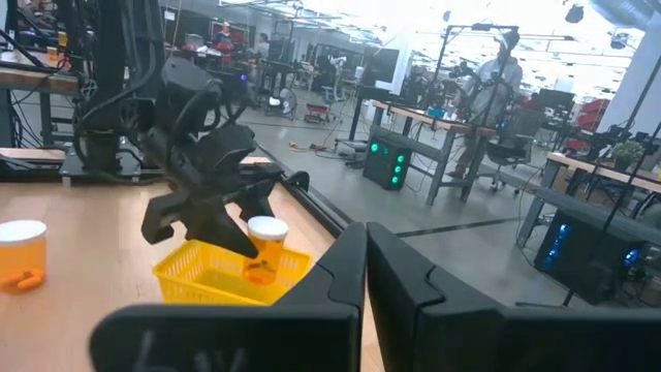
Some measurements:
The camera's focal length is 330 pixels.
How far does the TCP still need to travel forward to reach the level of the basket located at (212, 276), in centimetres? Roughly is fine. 27 centimetres
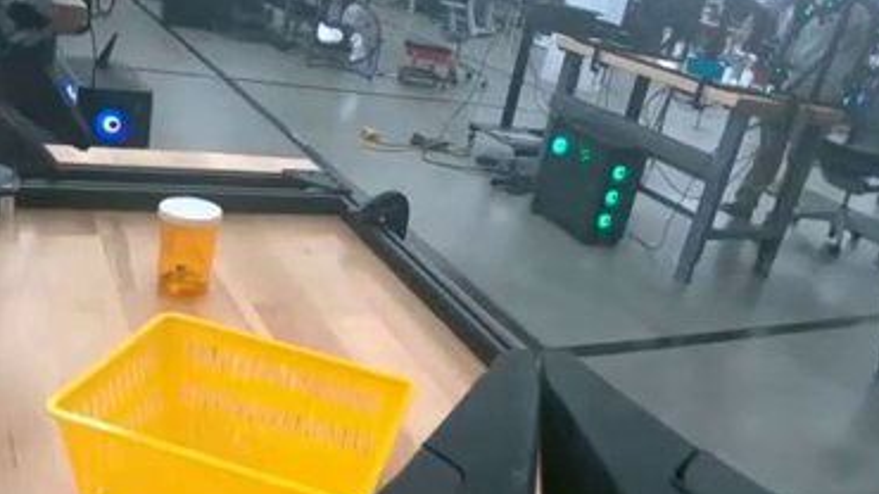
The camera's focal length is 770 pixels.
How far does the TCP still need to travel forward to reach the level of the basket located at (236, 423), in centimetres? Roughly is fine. 28 centimetres
